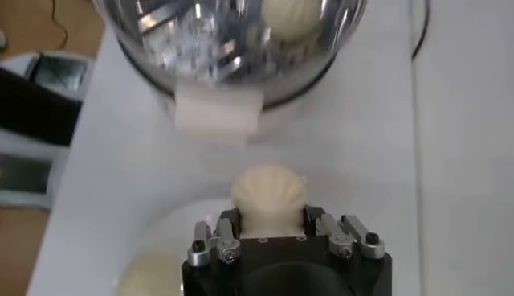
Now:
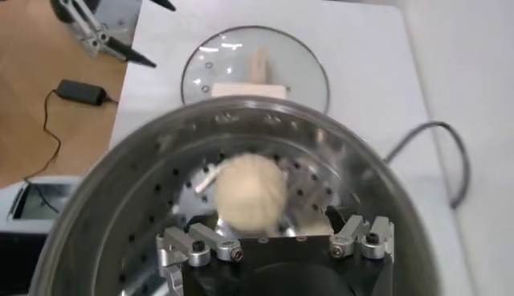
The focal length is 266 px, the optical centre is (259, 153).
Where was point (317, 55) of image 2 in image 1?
out of view
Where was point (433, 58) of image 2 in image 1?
out of view
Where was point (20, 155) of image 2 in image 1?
[29, 41]
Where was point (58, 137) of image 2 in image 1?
[66, 30]
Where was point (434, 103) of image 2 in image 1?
out of view
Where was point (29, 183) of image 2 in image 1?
[41, 55]
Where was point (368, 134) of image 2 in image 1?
out of view
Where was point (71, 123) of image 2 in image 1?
[78, 18]
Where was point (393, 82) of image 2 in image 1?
out of view
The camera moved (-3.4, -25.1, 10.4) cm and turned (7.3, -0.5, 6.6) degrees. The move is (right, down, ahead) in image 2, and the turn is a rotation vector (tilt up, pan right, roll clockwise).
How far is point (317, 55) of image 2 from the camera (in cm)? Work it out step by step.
In image 1: out of view, so can't triangulate
Depth by eye ≈ 53.0 cm
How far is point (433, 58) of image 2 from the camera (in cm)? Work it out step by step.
In image 1: out of view, so can't triangulate
Depth by eye ≈ 50.1 cm
